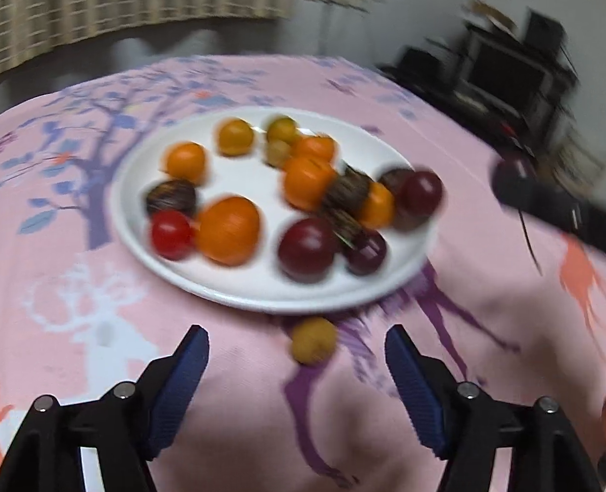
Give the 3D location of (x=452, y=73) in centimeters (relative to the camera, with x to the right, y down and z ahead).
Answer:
(80.2, -92.3, 128.2)

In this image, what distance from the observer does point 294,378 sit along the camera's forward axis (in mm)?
152

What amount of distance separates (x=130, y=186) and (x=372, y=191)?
7.26 inches

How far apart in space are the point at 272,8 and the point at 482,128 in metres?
0.843

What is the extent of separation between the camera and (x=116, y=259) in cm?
18.5

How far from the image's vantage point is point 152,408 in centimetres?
6.2

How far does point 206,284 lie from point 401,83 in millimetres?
1345

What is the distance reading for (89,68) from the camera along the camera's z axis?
69.2cm

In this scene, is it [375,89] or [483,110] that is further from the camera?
[483,110]

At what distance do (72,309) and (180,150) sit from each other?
0.145 meters

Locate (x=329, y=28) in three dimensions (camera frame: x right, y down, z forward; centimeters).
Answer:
(11.4, -90.4, 101.4)

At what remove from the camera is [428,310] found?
7.82 inches

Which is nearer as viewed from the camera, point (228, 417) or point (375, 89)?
point (228, 417)

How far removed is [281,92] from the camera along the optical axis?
45.9cm

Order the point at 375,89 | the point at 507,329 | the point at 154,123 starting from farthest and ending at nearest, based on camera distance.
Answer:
the point at 375,89
the point at 154,123
the point at 507,329

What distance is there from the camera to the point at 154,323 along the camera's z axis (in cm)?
16.0

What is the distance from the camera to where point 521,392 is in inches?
6.04

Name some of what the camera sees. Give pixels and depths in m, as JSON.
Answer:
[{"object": "white plate", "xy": [138, 225], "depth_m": 0.183}, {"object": "small yellow fruit", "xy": [312, 339], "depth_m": 0.152}]
